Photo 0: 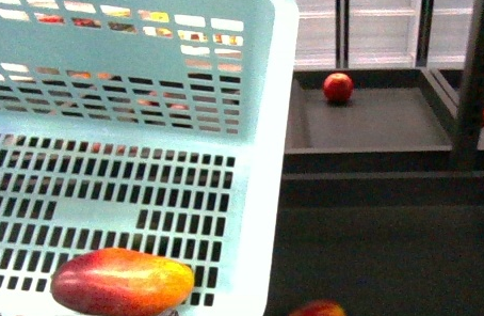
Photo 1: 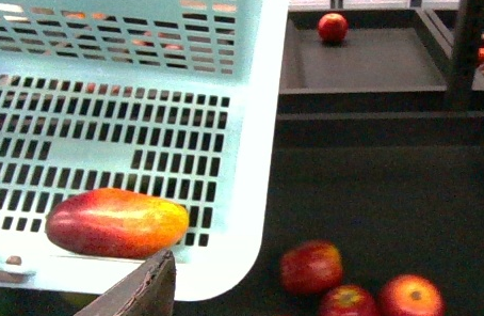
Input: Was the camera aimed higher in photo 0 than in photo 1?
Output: yes
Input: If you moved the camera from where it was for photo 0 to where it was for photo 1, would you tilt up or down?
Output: down
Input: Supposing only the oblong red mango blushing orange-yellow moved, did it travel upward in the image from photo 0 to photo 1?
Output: yes
